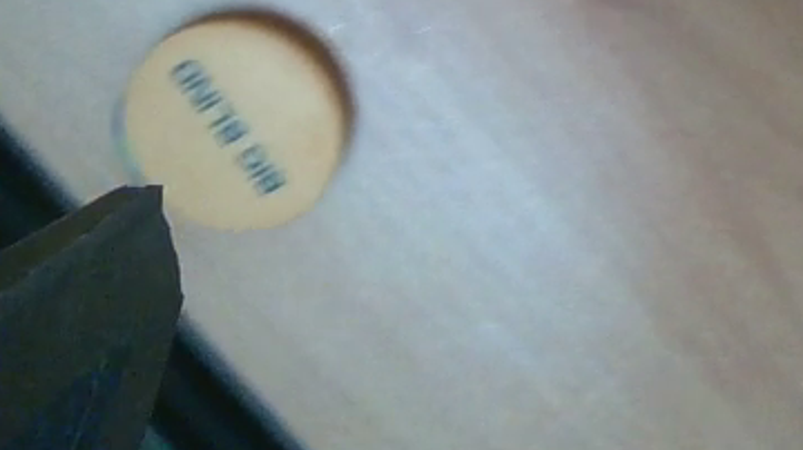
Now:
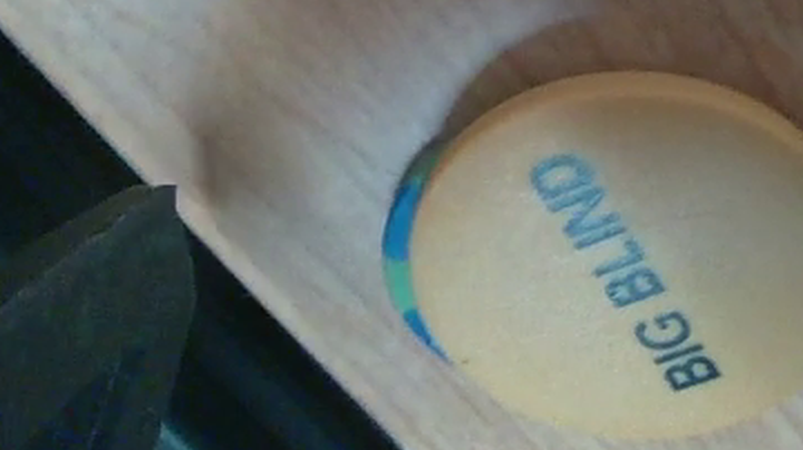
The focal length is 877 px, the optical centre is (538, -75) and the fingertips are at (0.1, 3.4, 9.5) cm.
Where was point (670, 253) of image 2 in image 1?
[247, 112]
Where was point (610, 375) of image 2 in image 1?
[226, 188]
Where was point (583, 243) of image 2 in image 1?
[203, 109]
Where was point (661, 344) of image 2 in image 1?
[249, 167]
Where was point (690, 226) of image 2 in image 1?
[256, 96]
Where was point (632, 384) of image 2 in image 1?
[238, 193]
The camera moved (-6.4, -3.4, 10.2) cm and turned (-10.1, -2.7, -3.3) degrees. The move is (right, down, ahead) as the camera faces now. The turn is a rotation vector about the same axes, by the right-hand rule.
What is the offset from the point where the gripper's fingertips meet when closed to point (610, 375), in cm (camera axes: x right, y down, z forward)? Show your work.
Match in image 1: (226, 188)
Lens distortion: small
Without the rotation = (226, 188) rotated by (10.1, 2.7, 3.3) degrees = (272, 8)
Parallax in y = 8 − 375 = -367 px
Pixels from centre = 8 − (-75) = 83 px
Depth = (focal length × move down − pixels from centre × move ahead) / parallax = (877 × (-3.4) − 83 × 10.2) / (-367) = (-2981.8 − 846.6) / (-367) = -3828.4 / (-367) = 10.4 cm
Right of the camera = (x − centre x) × depth / focal length = (610 − 538) × 10.4 / 877 = 0.9 cm
Down from the camera = (y − centre y) × depth / focal length = (375 − (-75)) × 10.4 / 877 = 5.3 cm
From the fingertips = (right, down, depth) − fingertips = (0.9, 5.3, 10.4) − (0.1, 3.4, 9.5) = (0.8, 1.9, 0.9) cm
Is that point where the fingertips would close? no
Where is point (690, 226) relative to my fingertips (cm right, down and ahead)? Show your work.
Match in image 1: (256, 96)
Lens distortion: small
Without the rotation = (256, 96) rotated by (10.1, 2.7, 3.3) degrees = (301, -77)
Parallax in x = 301 − 690 = -389 px
Pixels from centre = 301 − 538 = -237 px
Depth = (focal length × move right − pixels from centre × move ahead) / parallax = (877 × (-6.4) − (-237) × 10.2) / (-389) = (-5612.8 − (-2417.4)) / (-389) = -3195.4 / (-389) = 8.2 cm
Right of the camera = (x − centre x) × depth / focal length = (690 − 538) × 8.2 / 877 = 1.4 cm
Down from the camera = (y − centre y) × depth / focal length = (226 − (-75)) × 8.2 / 877 = 2.8 cm
From the fingertips = (right, down, depth) − fingertips = (1.4, 2.8, 8.2) − (0.1, 3.4, 9.5) = (1.3, -0.6, -1.3) cm
Is that point where the fingertips would close? maybe
